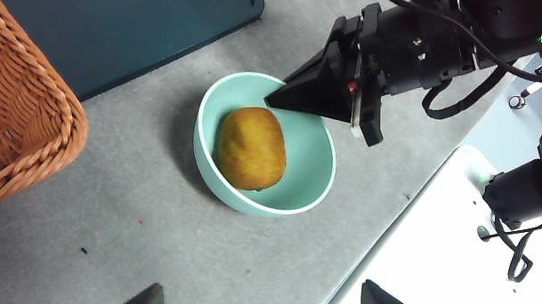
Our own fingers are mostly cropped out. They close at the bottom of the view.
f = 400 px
Q: What direction, left or right, puts the gripper in line with the wicker basket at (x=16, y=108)?
A: left
Q: How far does the brownish-orange fruit sit from the gripper fingertips? I need it in inches.
A: 8.0
Q: I want to know how far the wicker basket is from the camera. I need it in inches.
A: 10.4
Q: What translation, sideways and vertical only, points the jaws at the flat dark teal tray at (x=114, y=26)? I need it in inches. Count right and down as positive.
A: [-5.1, -3.4]
Q: Figure out whether the mint-teal bowl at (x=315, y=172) lies left or right of the hand.
A: right
Q: How far forward is the mint-teal bowl, measured from the fingertips along where the gripper points? I need it in inches.
A: 8.5
Q: For this image, determine the depth of the flat dark teal tray. I need it in inches.
A: 13.8
